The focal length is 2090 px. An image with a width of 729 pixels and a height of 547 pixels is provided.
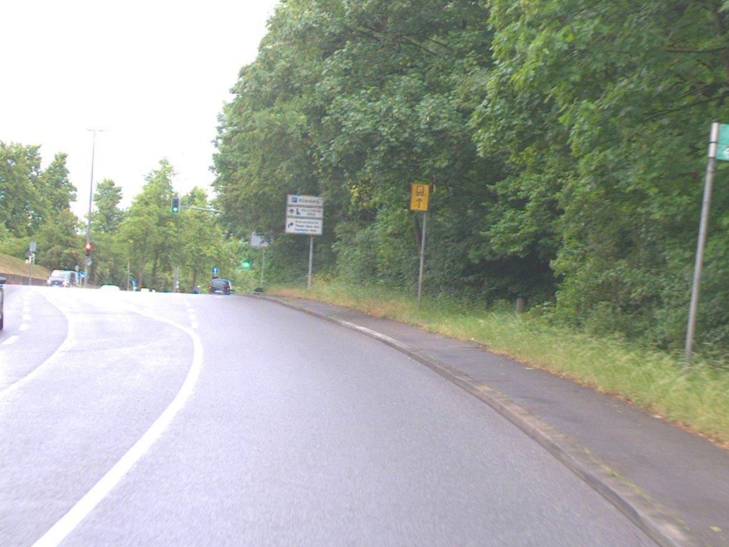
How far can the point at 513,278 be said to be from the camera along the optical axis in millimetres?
50011

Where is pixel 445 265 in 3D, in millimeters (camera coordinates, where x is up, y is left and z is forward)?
(210, -2235, 57610)

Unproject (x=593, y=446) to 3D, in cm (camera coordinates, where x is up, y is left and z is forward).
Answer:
(-133, -177, 1612)

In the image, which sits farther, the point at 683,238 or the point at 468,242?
the point at 468,242

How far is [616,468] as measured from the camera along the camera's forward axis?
47.7 ft

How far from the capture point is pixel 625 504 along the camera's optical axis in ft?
42.4

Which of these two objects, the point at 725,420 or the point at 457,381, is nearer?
the point at 725,420

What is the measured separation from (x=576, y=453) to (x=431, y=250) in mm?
42547

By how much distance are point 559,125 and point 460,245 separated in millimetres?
19825

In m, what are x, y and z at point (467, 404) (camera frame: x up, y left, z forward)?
(-1.36, -1.08, 21.83)

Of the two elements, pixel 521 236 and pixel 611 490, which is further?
pixel 521 236

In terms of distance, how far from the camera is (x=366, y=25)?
51226mm

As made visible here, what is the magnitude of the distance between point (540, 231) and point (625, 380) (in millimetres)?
22234

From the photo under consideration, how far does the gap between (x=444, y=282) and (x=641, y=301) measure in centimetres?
2451

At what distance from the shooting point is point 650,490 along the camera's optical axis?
13148mm

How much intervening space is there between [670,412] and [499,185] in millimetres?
32748

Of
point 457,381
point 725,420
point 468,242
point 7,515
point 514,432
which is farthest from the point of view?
point 468,242

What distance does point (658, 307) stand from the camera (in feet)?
101

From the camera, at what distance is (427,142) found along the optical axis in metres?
48.5

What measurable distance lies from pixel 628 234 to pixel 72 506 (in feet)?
65.2

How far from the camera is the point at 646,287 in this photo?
103 ft

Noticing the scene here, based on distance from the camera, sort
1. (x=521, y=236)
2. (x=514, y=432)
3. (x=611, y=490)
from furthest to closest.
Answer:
(x=521, y=236) → (x=514, y=432) → (x=611, y=490)

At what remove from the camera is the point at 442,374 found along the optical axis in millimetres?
27442
